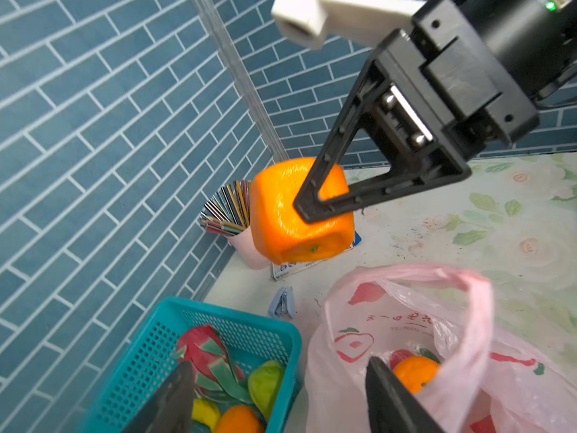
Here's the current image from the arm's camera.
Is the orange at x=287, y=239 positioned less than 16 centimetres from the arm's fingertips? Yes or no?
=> yes
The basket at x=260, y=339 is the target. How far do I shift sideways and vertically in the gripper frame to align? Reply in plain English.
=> To center the basket at x=260, y=339 on the tool axis, the gripper moves 2.5 centimetres to the left and 28.2 centimetres down.
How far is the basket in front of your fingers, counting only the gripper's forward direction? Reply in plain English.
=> Roughly 24.8 centimetres.
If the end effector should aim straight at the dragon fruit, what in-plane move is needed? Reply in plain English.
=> Correction is 8.8 centimetres to the left and 31.9 centimetres down.
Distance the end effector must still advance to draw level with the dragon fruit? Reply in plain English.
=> Something like 21.2 centimetres.
